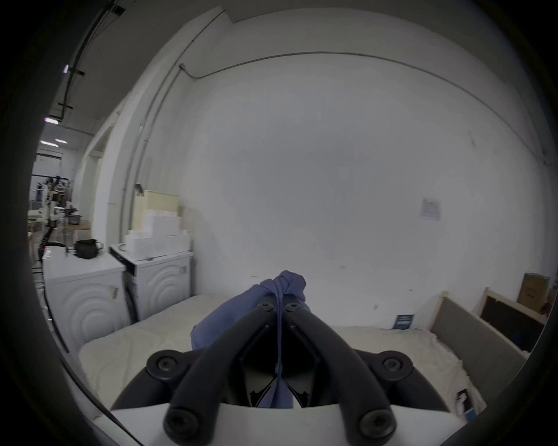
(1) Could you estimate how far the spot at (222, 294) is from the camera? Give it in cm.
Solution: Approx. 129.6 centimetres.
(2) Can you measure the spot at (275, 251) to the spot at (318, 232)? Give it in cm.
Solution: Approx. 34.7 centimetres.
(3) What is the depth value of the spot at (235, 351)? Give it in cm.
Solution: Approx. 5.2 centimetres.
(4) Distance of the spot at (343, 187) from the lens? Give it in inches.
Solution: Approx. 43.0 inches.
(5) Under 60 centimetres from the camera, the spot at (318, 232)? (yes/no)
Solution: No.
